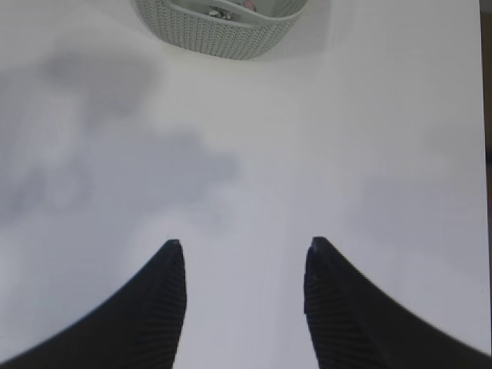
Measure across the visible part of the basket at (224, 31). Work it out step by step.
Actual size: about 12.8 cm
Edge pixels: (150, 29), (289, 29)
Size in pixels = 289 - 150 = 139 px
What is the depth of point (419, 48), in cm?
42.5
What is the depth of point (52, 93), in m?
0.33
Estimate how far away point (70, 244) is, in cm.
30.6
